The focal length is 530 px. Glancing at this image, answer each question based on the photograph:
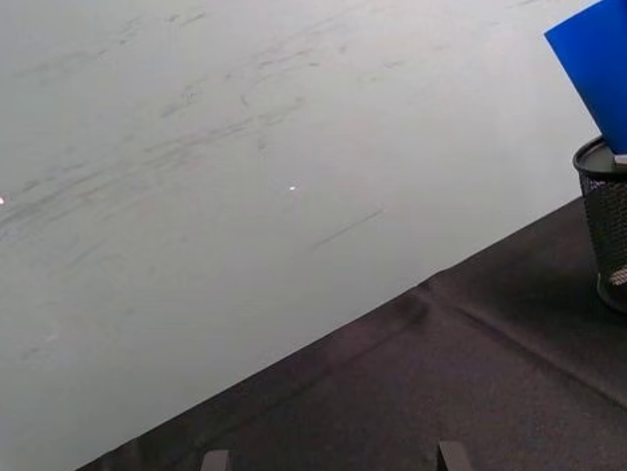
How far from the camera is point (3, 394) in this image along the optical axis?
645 mm

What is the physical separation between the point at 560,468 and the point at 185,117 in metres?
0.54

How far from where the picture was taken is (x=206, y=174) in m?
0.66

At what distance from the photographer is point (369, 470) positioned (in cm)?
29.6

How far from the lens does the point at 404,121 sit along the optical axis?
736 mm

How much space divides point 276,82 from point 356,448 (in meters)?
0.48

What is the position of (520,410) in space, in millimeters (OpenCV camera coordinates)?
(118, 99, 294)

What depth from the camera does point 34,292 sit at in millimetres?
629

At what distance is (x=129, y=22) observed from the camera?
595mm

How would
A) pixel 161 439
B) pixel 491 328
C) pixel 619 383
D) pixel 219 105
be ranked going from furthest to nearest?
pixel 219 105
pixel 161 439
pixel 491 328
pixel 619 383

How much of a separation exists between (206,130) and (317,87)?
15.3 cm

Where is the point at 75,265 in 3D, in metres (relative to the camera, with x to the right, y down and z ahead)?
(-0.289, 0.037, 0.637)

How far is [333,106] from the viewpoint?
27.44 inches

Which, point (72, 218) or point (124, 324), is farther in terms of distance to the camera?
point (124, 324)

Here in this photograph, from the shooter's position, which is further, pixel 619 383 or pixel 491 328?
pixel 491 328

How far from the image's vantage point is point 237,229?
0.69 meters

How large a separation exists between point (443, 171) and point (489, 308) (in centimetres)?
41.9

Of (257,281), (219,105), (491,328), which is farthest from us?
(257,281)

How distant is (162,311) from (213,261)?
0.09 metres

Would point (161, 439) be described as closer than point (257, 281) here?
Yes

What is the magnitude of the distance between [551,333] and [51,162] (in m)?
0.54

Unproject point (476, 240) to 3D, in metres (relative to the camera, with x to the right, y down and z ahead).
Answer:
(0.256, 0.008, 0.827)

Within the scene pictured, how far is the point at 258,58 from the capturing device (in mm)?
651
